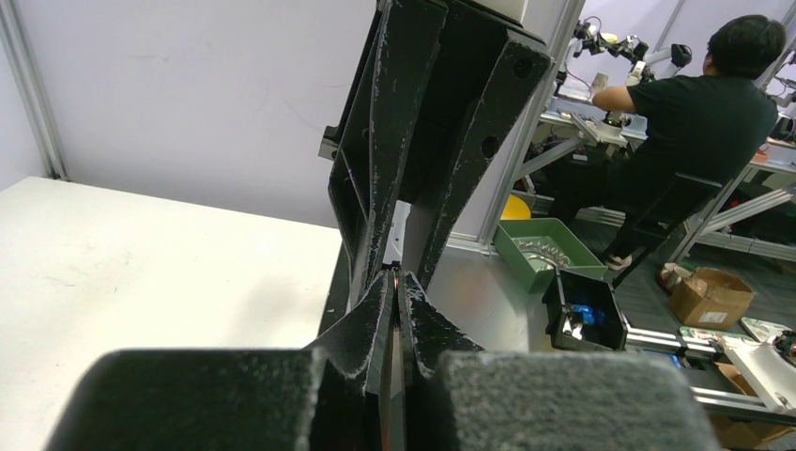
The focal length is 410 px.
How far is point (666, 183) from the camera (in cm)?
166.5
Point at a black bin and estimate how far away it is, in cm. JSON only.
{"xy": [606, 329], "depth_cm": 79.1}
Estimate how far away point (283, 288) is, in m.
0.753
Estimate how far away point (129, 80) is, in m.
0.834
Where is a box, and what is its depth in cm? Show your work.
Position in the image: (711, 298)
Edges: (689, 279), (734, 323)
Apparent size = sqrt((734 - 689)^2 + (323 - 279)^2) = 63 px
Physical size: about 37.1 cm
Depth = focal length * physical size / apparent size = 410 * 37.1 / 63 = 241.4 cm
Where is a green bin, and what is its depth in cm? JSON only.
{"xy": [548, 227], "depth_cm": 106.1}
